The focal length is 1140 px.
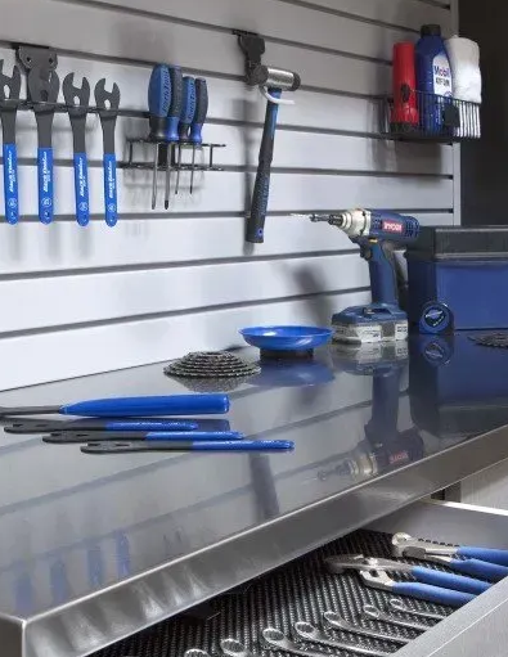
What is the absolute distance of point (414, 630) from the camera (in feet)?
3.39

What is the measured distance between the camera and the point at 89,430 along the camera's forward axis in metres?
1.24

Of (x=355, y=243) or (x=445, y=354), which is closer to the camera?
(x=445, y=354)

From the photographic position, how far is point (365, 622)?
1.05 meters

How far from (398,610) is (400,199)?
1.50 metres

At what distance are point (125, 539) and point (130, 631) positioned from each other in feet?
0.32

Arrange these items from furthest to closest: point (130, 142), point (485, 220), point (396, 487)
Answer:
point (485, 220) > point (130, 142) > point (396, 487)

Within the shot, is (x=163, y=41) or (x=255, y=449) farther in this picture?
(x=163, y=41)

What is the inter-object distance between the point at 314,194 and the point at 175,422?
1027 mm

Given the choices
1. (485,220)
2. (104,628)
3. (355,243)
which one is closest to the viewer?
(104,628)

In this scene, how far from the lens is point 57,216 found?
1.65 meters

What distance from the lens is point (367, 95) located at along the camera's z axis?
2335 millimetres

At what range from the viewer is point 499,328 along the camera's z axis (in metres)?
2.20

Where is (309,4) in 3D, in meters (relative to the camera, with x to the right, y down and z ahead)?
(0.10, -0.61, 2.15)

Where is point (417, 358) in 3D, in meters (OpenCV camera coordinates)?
(0.27, 0.05, 1.86)

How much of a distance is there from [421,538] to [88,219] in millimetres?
686

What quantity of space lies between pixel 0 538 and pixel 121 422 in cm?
39

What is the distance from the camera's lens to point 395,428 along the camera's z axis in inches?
50.3

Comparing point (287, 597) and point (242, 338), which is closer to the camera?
point (287, 597)

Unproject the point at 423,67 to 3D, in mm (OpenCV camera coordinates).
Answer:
(348, -534, 2340)

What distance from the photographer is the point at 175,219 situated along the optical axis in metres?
1.85

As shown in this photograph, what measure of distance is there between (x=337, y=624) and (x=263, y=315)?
41.8 inches

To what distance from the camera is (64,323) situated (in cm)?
166
